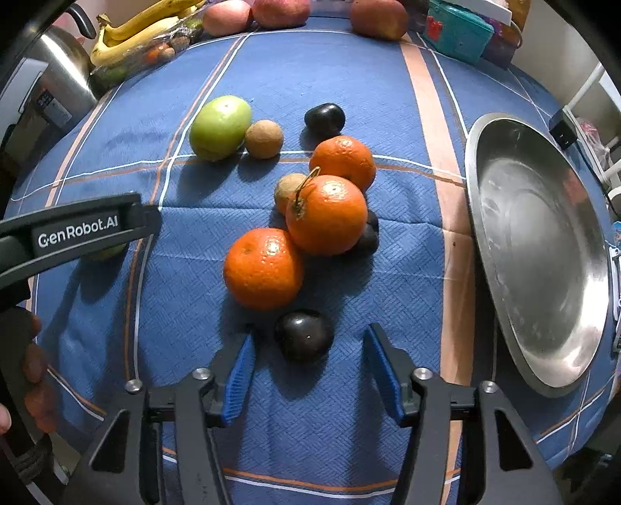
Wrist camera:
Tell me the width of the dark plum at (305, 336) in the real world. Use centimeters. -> 2.8 centimeters.
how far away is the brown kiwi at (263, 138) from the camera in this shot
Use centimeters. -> 12.7 centimeters.
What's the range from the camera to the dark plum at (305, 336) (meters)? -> 0.103 meters.
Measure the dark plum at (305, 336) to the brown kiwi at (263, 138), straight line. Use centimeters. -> 11.4 centimeters.
